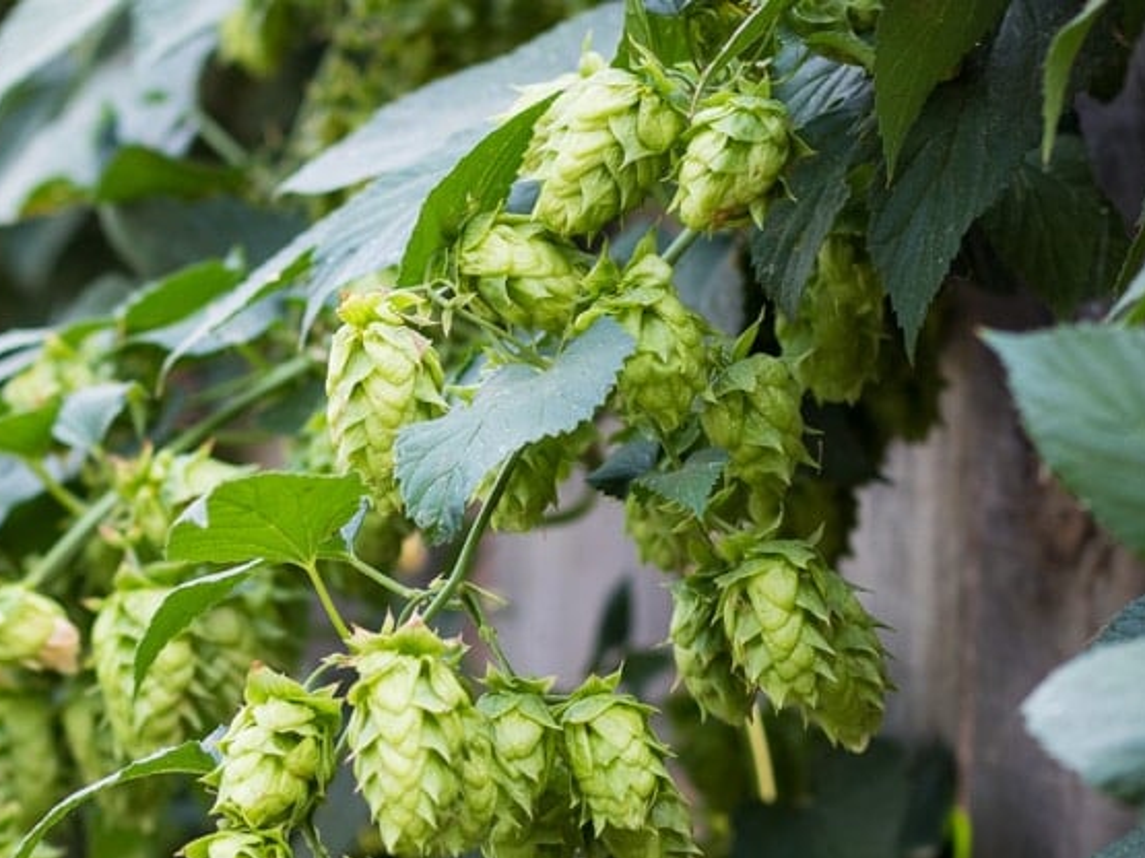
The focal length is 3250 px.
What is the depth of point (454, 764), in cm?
56.8
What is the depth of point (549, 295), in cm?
60.1
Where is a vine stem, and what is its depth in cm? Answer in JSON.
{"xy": [469, 545], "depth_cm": 59.7}
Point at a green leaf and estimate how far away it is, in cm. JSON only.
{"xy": [504, 423], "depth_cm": 58.3}
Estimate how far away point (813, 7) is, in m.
0.639
